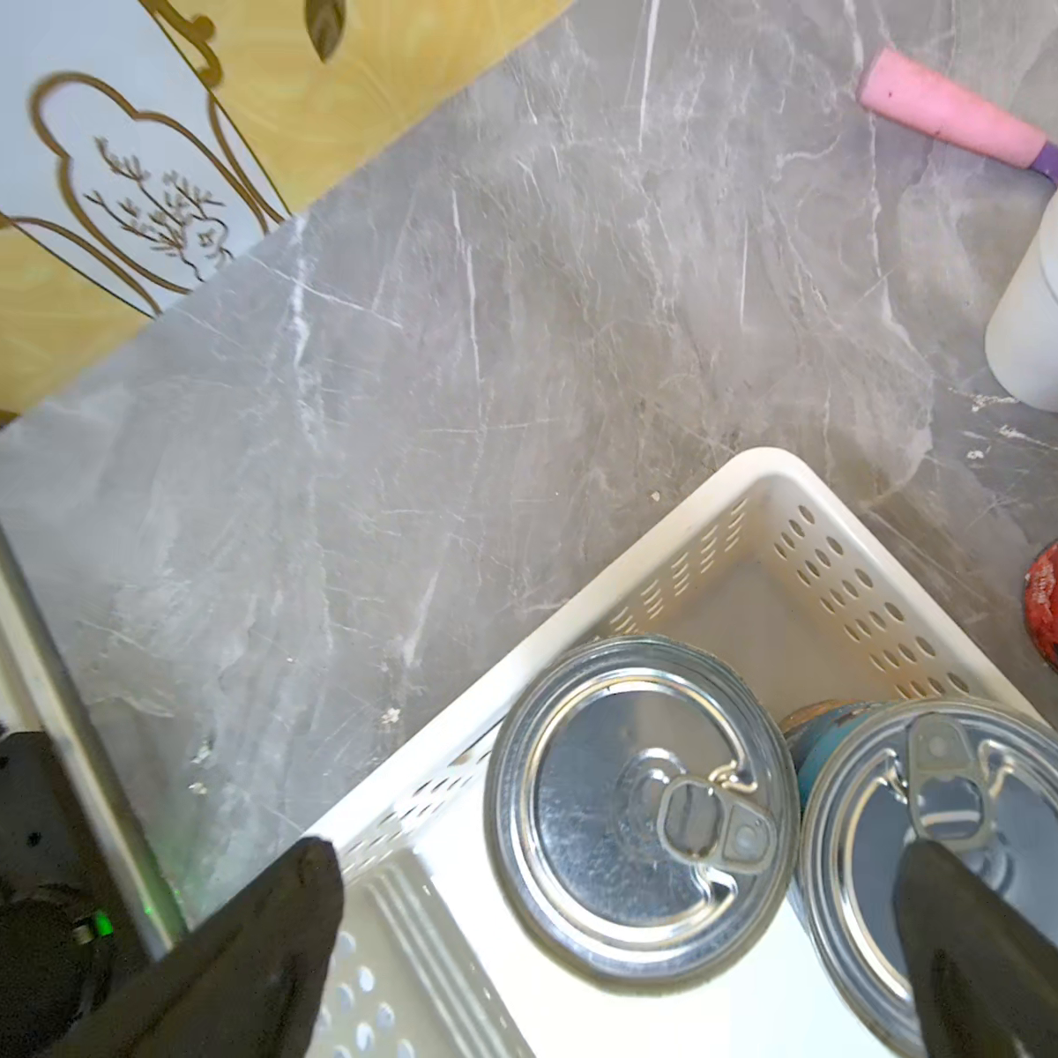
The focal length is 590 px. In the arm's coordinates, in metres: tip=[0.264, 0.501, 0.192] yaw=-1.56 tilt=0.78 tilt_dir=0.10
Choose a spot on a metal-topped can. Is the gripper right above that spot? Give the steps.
Metal-topped can: pixel (644, 799)
Going straight down, the gripper lands at: (630, 815)
Error right in the image ≈ 0.003 m
Error up in the image ≈ 0.004 m
Image right, in the arm's axes = (cos(yaw), sin(yaw)) = (cos(-1.56), sin(-1.56)) = (0.011, -1.000)
Image up, in the arm's axes = (-sin(yaw), cos(yaw)) = (1.000, 0.011)
Move = error right × image right + error up × image up = 0.003 × (0.011, -1.000) + 0.004 × (1.000, 0.011) = (0.004, -0.003) m
New position = tip + move = (0.264, 0.501) + (0.004, -0.003) = (0.268, 0.498) m
Distance to move = √(0.004² + (-0.003)²) = 0.005 m
Lined up (within 0.02 m)? 0.005 < 0.02, so yes
